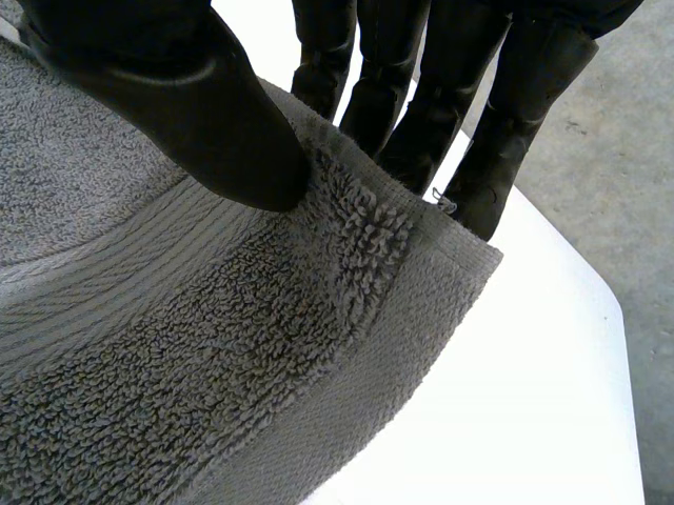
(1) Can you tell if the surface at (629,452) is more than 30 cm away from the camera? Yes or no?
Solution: yes
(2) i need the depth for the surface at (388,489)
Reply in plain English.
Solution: 23.2 cm from the camera.
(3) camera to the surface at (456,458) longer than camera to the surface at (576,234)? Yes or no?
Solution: no
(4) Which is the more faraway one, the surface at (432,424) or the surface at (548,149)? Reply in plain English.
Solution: The more distant is the surface at (548,149).
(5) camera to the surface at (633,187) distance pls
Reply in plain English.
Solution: The camera is 54.2 cm from the surface at (633,187).
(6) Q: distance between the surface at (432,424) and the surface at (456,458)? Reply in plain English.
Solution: About 2.6 cm.
